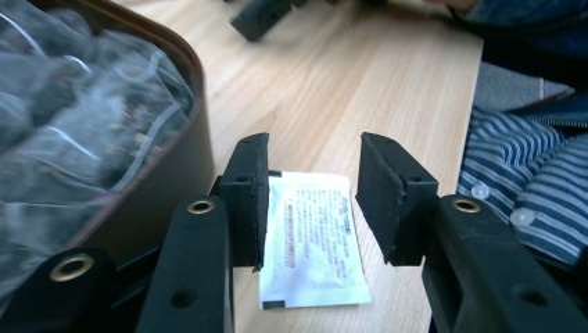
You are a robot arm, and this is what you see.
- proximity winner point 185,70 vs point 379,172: point 379,172
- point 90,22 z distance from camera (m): 0.140
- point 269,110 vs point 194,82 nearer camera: point 194,82
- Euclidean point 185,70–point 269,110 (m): 0.076
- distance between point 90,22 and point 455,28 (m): 0.291
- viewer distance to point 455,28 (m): 0.281
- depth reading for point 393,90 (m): 0.222
